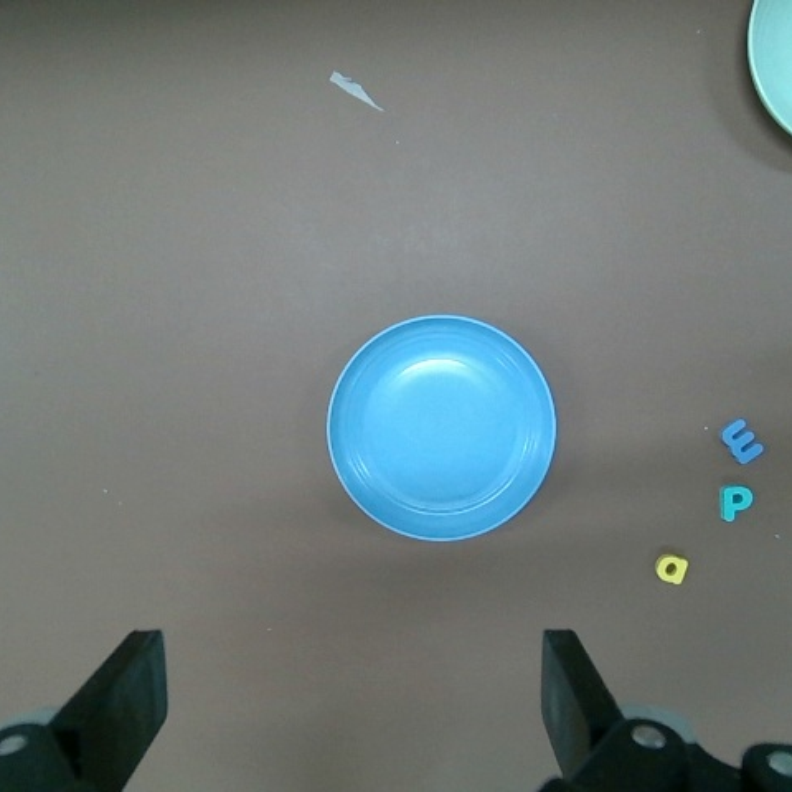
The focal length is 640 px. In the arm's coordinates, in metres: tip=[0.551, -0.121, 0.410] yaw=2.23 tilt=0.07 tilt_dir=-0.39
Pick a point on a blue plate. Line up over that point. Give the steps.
Blue plate: at (441, 408)
Going straight down, the gripper lands at: (412, 416)
Offset right in the image ≈ 0.026 m
Offset up in the image ≈ 0.007 m
Image right, in the arm's axes = (cos(yaw), sin(yaw)) = (cos(2.23), sin(2.23)) = (-0.612, 0.790)
Image up, in the arm's axes = (-sin(yaw), cos(yaw)) = (-0.790, -0.612)
Move = offset right × image right + offset up × image up = 0.026 × (-0.612, 0.790) + 0.007 × (-0.790, -0.612) = (-0.021, 0.016) m
New position = tip + move = (0.551, -0.121) + (-0.021, 0.016) = (0.530, -0.105) m
Distance to move = √((-0.021)² + 0.016²) = 0.026 m
Already lined up (within 0.02 m)? 0.026 ≥ 0.02, so no
